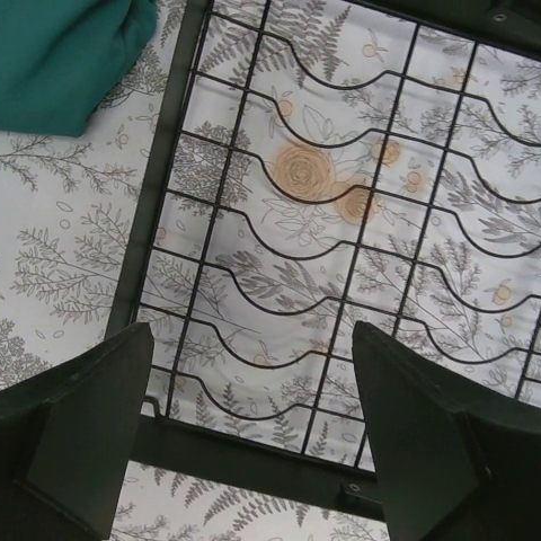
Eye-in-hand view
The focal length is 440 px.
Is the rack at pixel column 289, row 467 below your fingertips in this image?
yes
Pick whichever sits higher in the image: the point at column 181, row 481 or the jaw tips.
the jaw tips
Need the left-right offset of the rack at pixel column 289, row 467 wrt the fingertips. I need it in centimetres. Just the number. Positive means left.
-2.1
